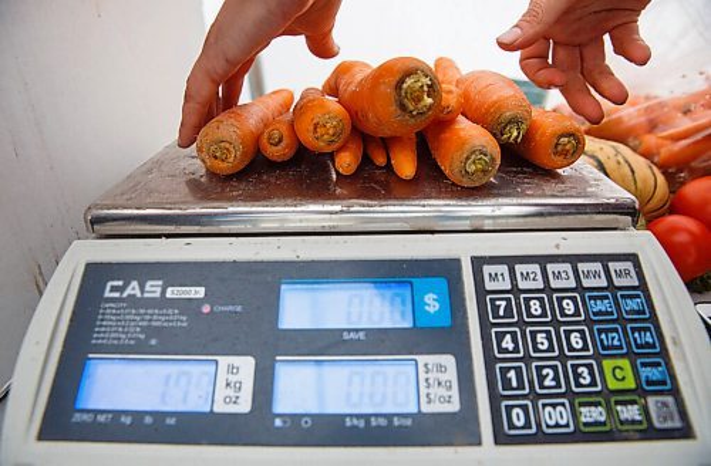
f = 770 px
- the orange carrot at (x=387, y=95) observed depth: 0.444 meters
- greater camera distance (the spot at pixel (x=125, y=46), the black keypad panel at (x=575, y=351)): The spot at pixel (x=125, y=46)
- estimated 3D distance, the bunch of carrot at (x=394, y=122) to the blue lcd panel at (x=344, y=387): 0.160 meters
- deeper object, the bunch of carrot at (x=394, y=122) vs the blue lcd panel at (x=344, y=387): The bunch of carrot
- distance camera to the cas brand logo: 0.426 meters
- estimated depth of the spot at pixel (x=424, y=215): 0.444 meters
